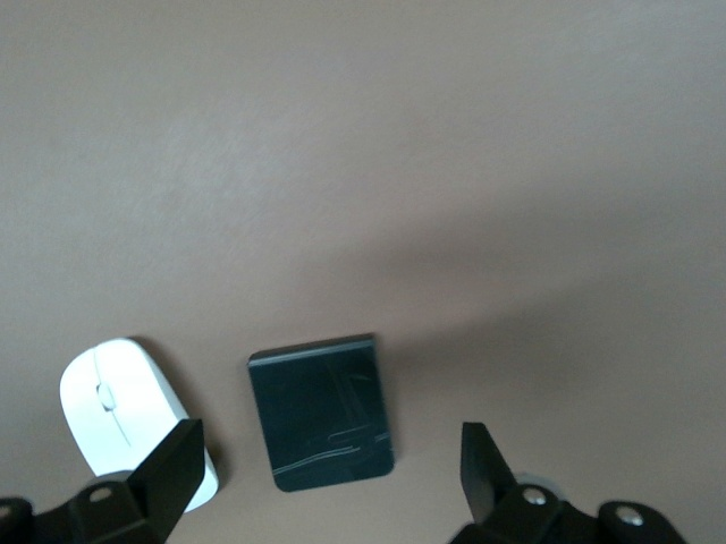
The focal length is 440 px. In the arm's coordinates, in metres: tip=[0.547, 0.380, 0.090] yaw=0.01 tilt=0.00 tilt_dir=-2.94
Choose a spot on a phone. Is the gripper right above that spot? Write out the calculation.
Phone: at (323, 414)
Where the gripper would land: (345, 364)
Offset right in the image: about -0.013 m
Offset up in the image: about -0.029 m
Image right, in the arm's axes = (cos(yaw), sin(yaw)) = (cos(0.01), sin(0.01)) = (1.000, 0.010)
Image up, in the arm's axes = (-sin(yaw), cos(yaw)) = (-0.010, 1.000)
Move = offset right * image right + offset up * image up = -0.013 * (1.000, 0.010) + (-0.029) * (-0.010, 1.000) = (-0.013, -0.029) m
New position = tip + move = (0.547, 0.380) + (-0.013, -0.029) = (0.534, 0.351) m
Distance to move = sqrt((-0.013)^2 + (-0.029)^2) = 0.032 m
Lined up (within 0.02 m)? 0.032 >= 0.02, so no
